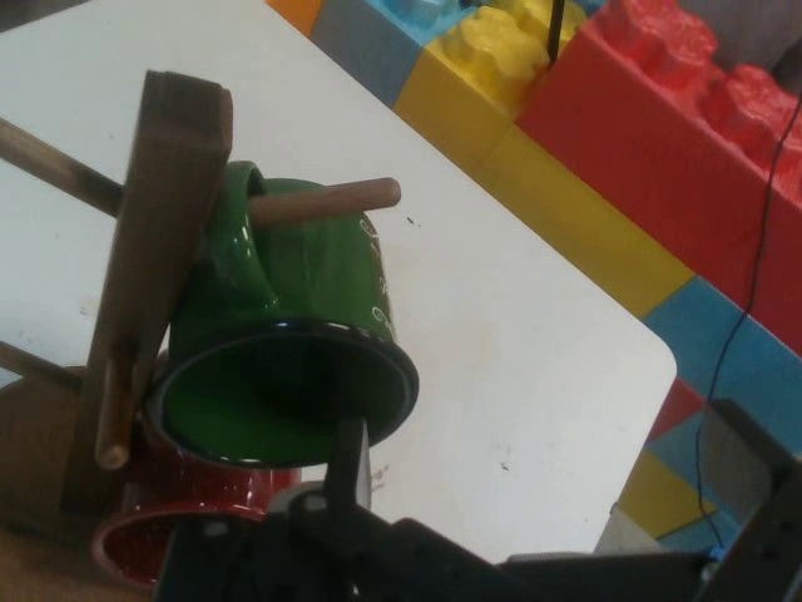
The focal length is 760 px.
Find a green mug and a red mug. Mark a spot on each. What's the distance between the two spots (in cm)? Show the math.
Green mug: at (285, 350), depth: about 29.7 cm
Red mug: at (168, 485), depth: about 32.4 cm
Offset across the image: about 8.0 cm
Depth offset = 32.4 - 29.7 = 2.7 cm
Total distance = sqrt(offset across the image^2 + depth offset^2) = sqrt(8.0^2 + 2.7^2) = 8.4 cm
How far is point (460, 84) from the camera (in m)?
0.969
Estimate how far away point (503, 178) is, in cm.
101.5
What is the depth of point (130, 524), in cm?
36.6
